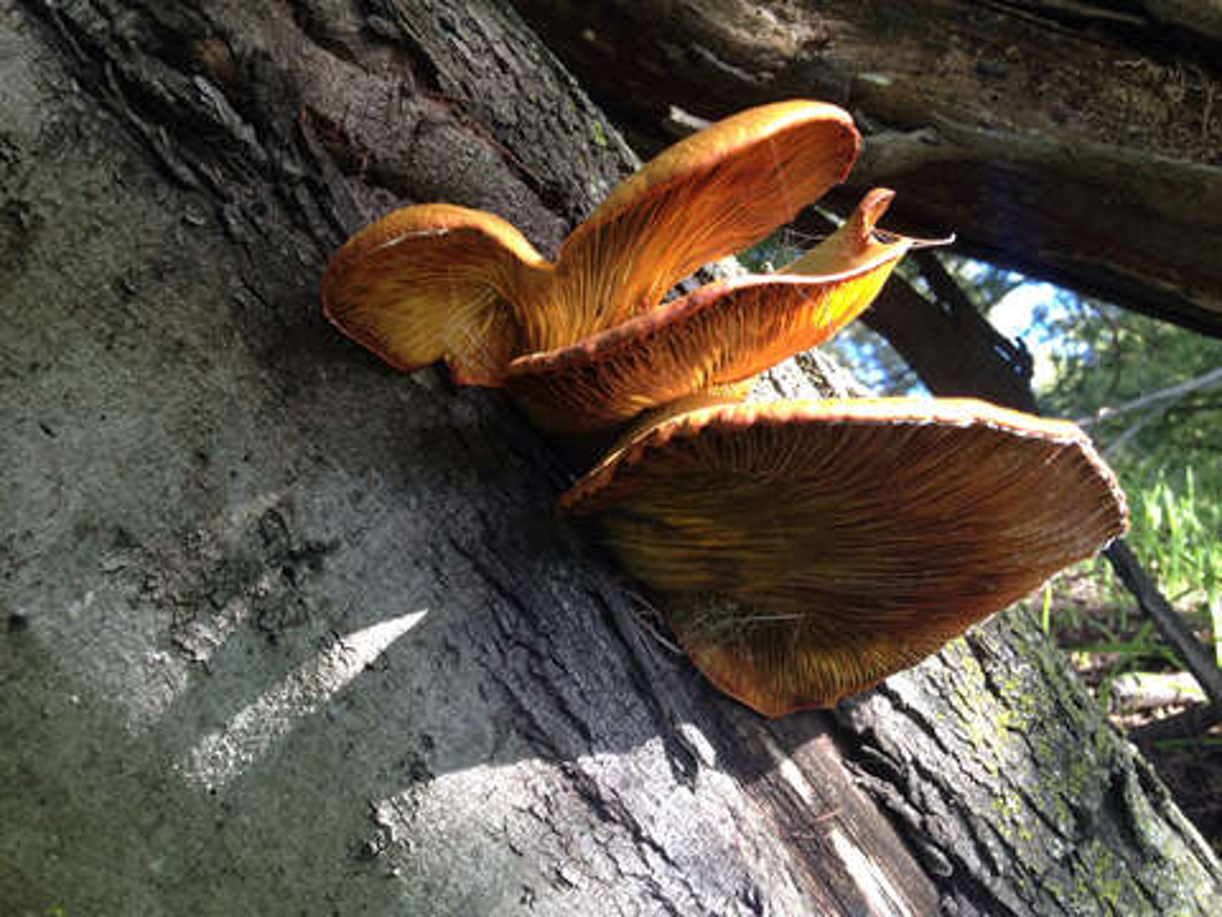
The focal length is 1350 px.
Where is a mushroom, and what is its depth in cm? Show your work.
Position in the image: (721, 469)
Endpoints: (400, 210), (1027, 592)
Apparent size = sqrt((1027 - 400)**2 + (592 - 210)**2) = 734 px
Physical size ~ 17.9 cm
Depth = focal length * physical size / apparent size = 1350 * 17.9 / 734 = 32.9 cm
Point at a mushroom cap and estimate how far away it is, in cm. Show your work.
Position in the image: (841, 531)
Endpoints: (566, 510), (1121, 505)
Apparent size = sqrt((1121 - 566)**2 + (510 - 505)**2) = 555 px
Physical size ~ 13.6 cm
Depth = focal length * physical size / apparent size = 1350 * 13.6 / 555 = 33.1 cm
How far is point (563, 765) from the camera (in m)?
0.318
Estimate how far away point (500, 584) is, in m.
0.329
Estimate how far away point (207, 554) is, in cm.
29.8
